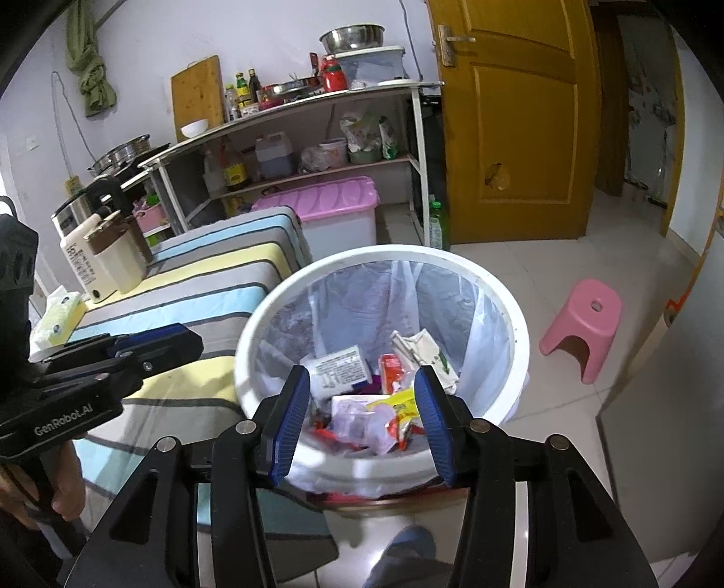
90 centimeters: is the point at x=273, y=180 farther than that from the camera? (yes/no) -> yes
